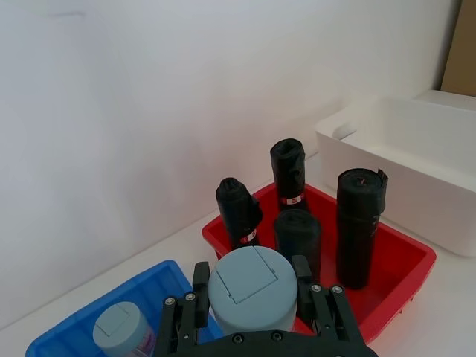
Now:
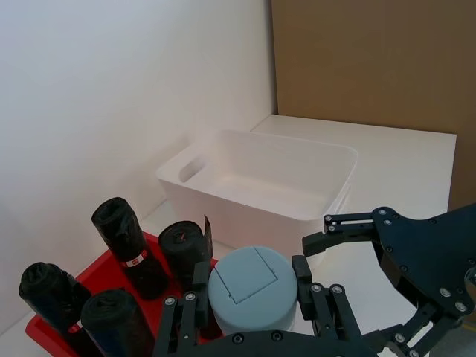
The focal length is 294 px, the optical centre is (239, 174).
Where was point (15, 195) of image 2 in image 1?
[202, 124]
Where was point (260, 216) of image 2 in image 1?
[431, 185]
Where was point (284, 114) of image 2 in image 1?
[448, 90]
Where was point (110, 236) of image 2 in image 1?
[283, 171]
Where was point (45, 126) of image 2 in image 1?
[234, 68]
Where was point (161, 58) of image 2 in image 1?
[338, 14]
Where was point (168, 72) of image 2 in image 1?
[340, 29]
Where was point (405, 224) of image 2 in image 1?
out of view
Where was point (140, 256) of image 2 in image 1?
[299, 197]
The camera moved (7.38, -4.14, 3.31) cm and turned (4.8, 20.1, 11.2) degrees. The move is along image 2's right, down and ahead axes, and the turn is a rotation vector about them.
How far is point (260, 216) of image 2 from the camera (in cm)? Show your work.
Match in image 1: (431, 185)
Lens distortion: small
Corrected for the turn = (431, 185) rotated by (-4.8, -20.1, -11.2) degrees = (309, 183)
Shift in x = 309 - 260 = 49 px
Pixels from centre = 309 - 239 = 70 px
Depth = (focal length * move right - pixels from centre * move ahead) / shift = (294 * 7.38 - 70 * 3.31) / 49 = (2169.72 - 231.7) / 49 = 1938.02 / 49 = 39.6 cm
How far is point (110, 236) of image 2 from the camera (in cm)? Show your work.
Match in image 1: (283, 171)
Lens distortion: small
Corrected for the turn = (283, 171) rotated by (-4.8, -20.1, -11.2) degrees = (180, 197)
Shift in x = 180 - 110 = 70 px
Pixels from centre = 180 - 239 = -59 px
Depth = (focal length * move right - pixels from centre * move ahead) / shift = (294 * 7.38 - (-59) * 3.31) / 70 = (2169.72 - (-195.29)) / 70 = 2365.01 / 70 = 33.8 cm
